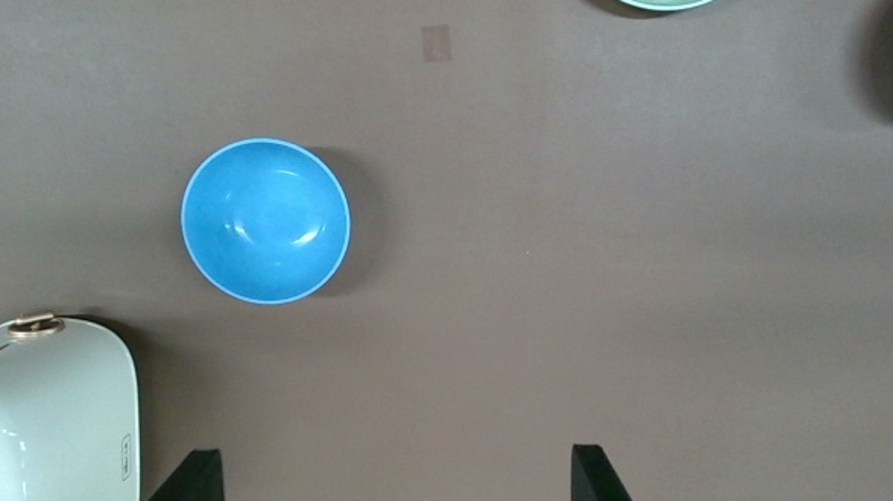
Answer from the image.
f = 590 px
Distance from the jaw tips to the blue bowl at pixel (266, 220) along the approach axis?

14.1 inches

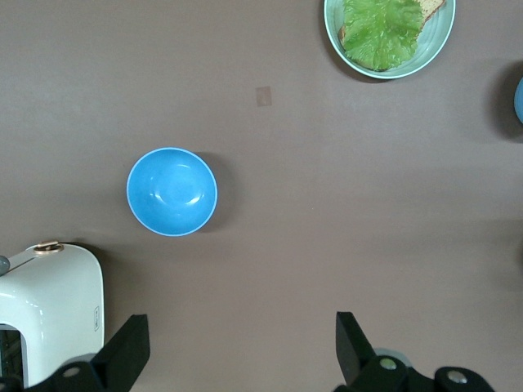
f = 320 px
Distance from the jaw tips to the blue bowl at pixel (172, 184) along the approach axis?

14.1 inches

